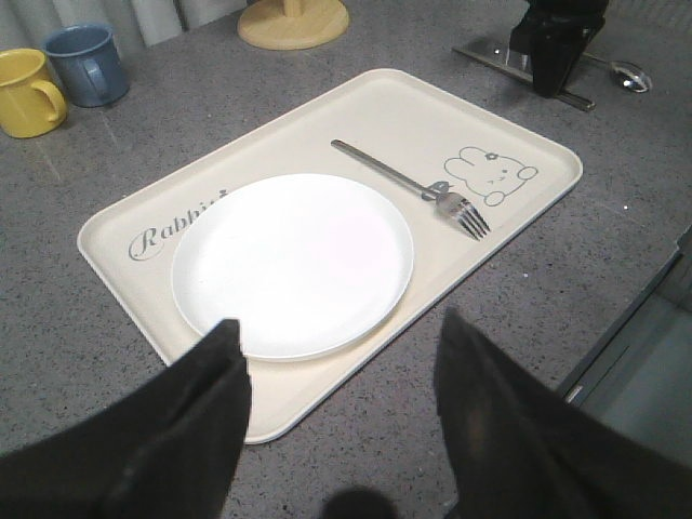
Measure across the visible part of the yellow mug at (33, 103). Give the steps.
Physical span ≈ 9.0 cm
Endpoints: (33, 49), (33, 135)
Apparent span = 135 - 49 = 86 px
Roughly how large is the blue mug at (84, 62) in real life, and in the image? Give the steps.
Physical span ≈ 9.3 cm
Endpoints: (73, 26), (97, 105)
Apparent span = √((97 - 73)² + (105 - 26)²) = 83 px
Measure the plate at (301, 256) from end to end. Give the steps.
Physical span ≈ 17.9 cm
Endpoints: (177, 305), (407, 229)
Apparent span = √((407 - 177)² + (305 - 229)²) = 242 px
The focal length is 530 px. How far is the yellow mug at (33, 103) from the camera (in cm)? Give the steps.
Distance from the camera = focal length · physical span / apparent span = 530 · 9.0 / 86 = 55.5 cm
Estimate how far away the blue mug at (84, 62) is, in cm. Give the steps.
Distance from the camera = focal length · physical span / apparent span = 530 · 9.3 / 83 = 59.4 cm
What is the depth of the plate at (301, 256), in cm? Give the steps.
Distance from the camera = focal length · physical span / apparent span = 530 · 17.9 / 242 = 39.2 cm
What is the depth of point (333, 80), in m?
0.614
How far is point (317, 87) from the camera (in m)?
0.606
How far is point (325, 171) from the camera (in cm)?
49.6
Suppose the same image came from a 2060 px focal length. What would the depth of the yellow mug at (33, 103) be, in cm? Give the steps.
Distance from the camera = focal length · physical span / apparent span = 2060 · 9.0 / 86 = 215.6 cm
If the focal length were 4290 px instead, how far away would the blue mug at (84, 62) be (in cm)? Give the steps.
Distance from the camera = focal length · physical span / apparent span = 4290 · 9.3 / 83 = 480.7 cm
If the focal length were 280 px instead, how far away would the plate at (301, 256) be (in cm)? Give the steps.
Distance from the camera = focal length · physical span / apparent span = 280 · 17.9 / 242 = 20.7 cm
